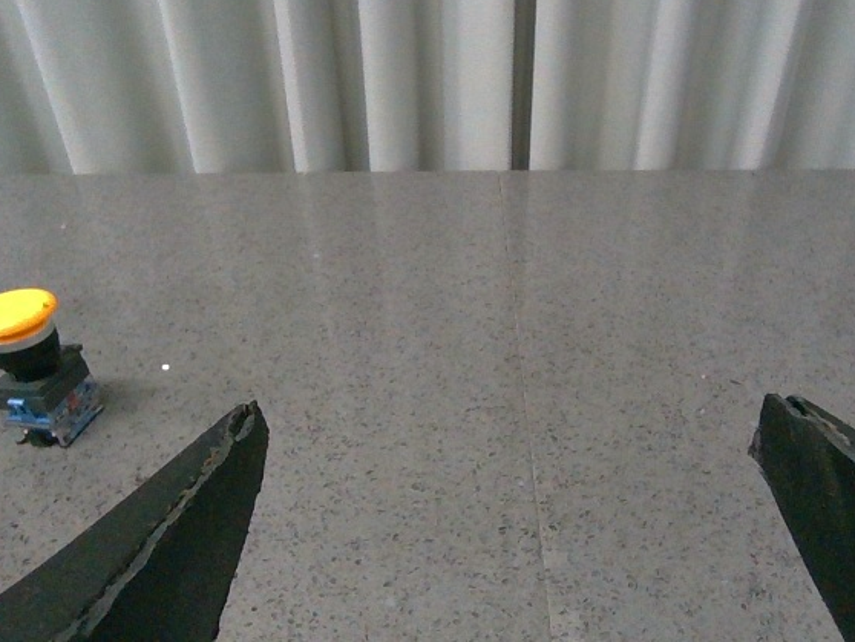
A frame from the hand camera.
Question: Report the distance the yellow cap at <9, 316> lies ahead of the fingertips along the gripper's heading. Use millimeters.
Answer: 163 mm.

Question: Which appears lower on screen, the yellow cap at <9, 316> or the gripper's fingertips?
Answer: The gripper's fingertips.

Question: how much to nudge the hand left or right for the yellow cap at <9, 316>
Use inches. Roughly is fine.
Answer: Left 8 in.

